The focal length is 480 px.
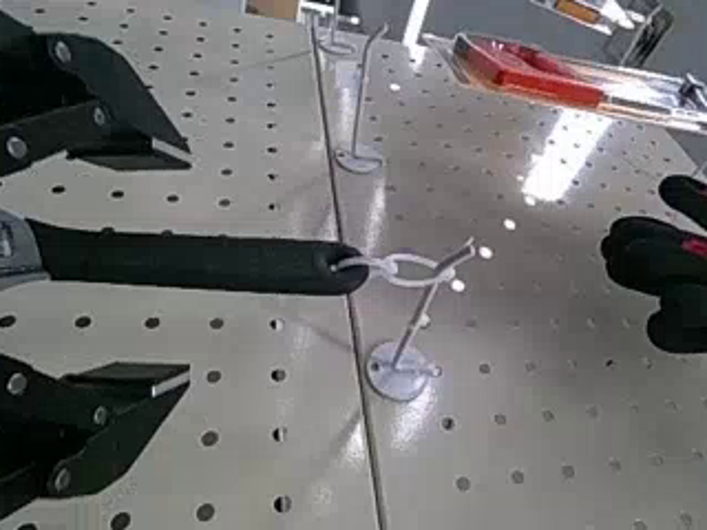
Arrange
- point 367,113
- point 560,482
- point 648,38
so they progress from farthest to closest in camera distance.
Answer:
point 648,38 → point 367,113 → point 560,482

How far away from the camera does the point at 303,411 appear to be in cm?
22.1

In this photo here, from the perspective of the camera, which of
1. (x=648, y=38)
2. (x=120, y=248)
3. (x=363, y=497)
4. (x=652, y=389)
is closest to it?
(x=120, y=248)

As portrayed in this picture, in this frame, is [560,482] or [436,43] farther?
[436,43]

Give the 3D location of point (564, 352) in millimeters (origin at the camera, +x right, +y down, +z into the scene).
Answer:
(127, 53, 277)

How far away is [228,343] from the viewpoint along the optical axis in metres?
0.237

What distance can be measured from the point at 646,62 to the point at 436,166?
181.0 cm

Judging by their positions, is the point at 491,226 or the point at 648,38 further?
the point at 648,38

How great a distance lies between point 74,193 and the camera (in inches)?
10.90

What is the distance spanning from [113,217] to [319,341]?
132 mm

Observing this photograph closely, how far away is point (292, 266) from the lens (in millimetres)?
159

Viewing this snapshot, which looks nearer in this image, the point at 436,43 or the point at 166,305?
the point at 166,305

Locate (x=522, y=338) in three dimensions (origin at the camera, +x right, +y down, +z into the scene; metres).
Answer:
(0.101, 0.044, 0.277)

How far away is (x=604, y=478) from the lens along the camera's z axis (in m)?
0.229

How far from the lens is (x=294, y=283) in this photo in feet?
0.528

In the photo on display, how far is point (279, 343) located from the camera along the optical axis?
0.242m

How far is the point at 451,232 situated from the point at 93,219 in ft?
0.702

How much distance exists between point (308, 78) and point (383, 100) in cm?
6.7

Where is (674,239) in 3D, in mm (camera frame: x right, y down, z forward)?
(150, -12, 210)

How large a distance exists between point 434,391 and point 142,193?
200 mm

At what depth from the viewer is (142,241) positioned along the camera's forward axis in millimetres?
151

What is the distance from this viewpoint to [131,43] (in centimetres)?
39.2

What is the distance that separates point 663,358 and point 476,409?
14.8 centimetres
